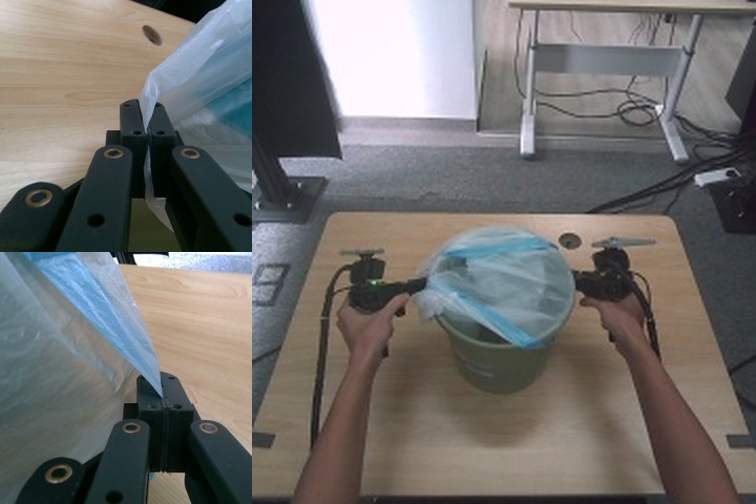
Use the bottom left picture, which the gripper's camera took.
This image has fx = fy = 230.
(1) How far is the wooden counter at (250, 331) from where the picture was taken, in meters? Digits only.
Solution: 0.251
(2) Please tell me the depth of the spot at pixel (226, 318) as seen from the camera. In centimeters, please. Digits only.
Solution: 27.4
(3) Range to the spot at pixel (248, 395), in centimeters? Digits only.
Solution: 20.8
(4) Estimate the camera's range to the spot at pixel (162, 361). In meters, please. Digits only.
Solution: 0.268
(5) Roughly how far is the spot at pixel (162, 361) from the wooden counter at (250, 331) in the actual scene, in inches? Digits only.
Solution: 4.1
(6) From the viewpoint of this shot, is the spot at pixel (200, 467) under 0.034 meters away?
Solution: no
